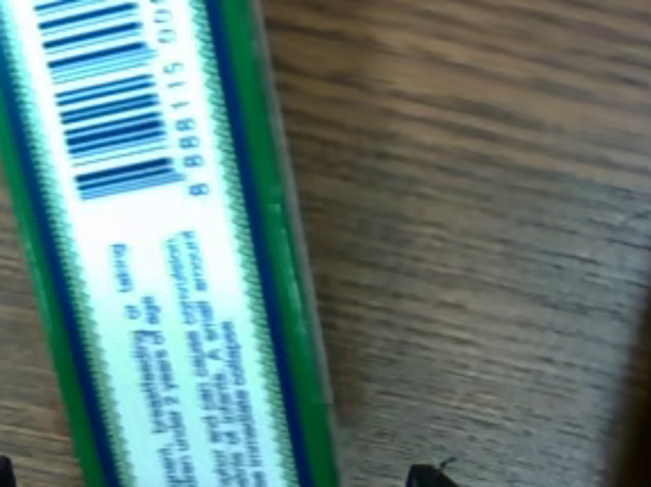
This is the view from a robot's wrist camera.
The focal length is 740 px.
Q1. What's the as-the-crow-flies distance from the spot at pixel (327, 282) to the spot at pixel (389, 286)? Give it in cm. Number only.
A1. 0.9

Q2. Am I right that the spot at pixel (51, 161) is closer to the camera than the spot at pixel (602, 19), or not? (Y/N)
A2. Y.

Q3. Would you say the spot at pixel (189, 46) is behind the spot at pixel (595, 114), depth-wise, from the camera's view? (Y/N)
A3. N.

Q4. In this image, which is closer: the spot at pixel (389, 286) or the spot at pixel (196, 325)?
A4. spot at pixel (196, 325)

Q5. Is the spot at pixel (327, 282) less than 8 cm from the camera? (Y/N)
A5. N.

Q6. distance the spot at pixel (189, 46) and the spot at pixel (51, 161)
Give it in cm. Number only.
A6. 1.7

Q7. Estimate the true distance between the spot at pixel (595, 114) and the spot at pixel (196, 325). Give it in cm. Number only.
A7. 6.6

